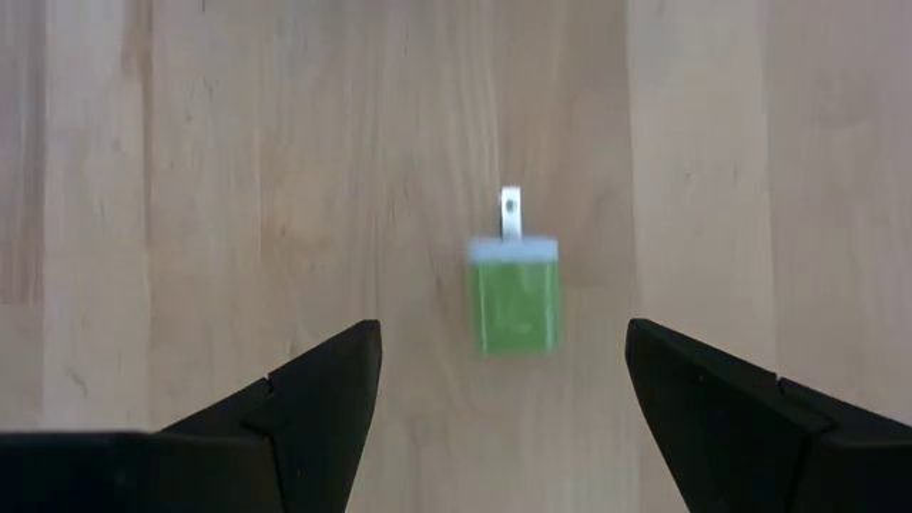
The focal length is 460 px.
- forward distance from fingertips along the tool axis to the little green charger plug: 3.4 cm
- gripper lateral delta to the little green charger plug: 0.7 cm to the right
